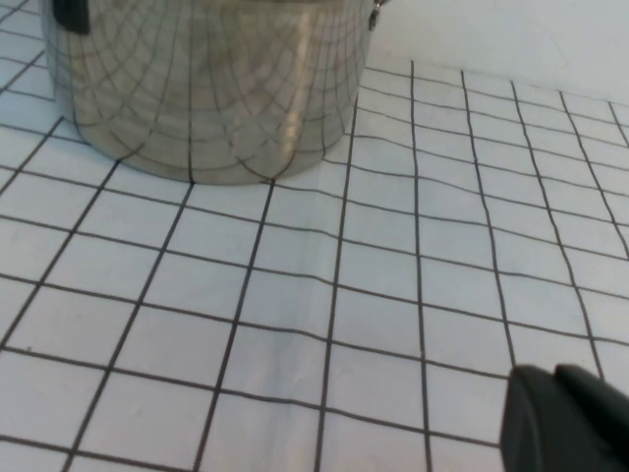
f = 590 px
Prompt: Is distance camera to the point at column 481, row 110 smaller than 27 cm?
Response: Nope.

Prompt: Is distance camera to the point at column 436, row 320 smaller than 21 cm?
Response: Nope.

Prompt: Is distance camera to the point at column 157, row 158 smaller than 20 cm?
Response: Nope.

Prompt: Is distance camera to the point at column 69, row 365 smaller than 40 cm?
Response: Yep.

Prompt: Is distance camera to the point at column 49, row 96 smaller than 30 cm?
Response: Nope.

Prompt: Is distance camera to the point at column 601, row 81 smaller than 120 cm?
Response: Yep.

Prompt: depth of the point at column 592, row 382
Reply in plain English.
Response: It's roughly 10.7 cm from the lens.

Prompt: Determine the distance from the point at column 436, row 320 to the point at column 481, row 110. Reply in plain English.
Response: My estimate is 26.0 cm.

